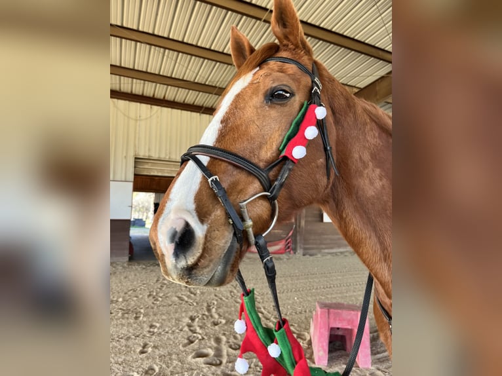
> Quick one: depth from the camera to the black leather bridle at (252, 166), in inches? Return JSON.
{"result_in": 31.2}
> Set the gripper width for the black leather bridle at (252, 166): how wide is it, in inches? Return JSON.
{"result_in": 8.5}
